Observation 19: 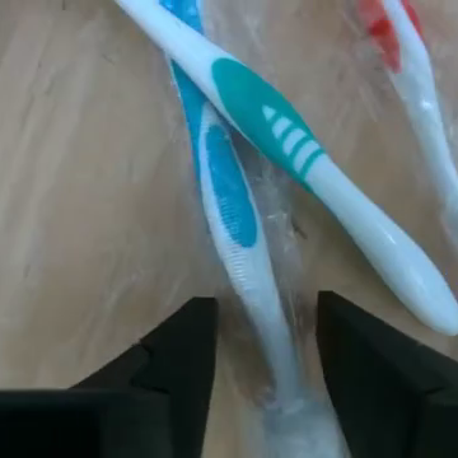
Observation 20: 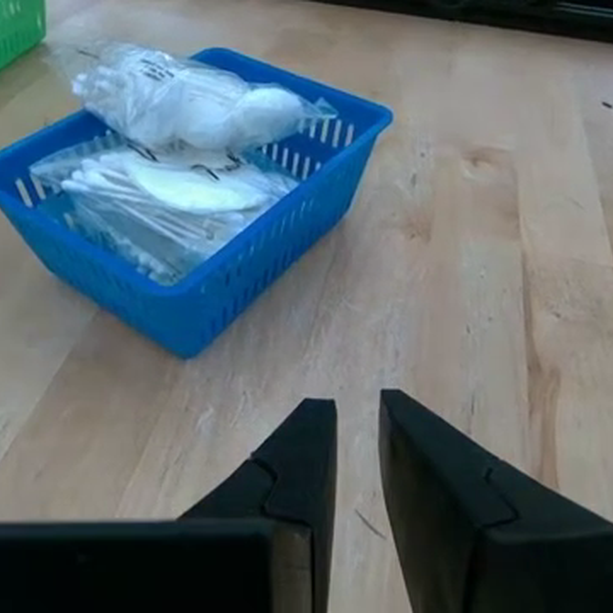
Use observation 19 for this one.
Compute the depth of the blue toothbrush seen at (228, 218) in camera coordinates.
Close to 8.1 centimetres.
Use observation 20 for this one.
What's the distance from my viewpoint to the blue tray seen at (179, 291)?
Approximately 17.6 centimetres.
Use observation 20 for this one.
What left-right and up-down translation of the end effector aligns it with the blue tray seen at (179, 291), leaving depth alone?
Move 5.0 centimetres to the left and 0.1 centimetres up.
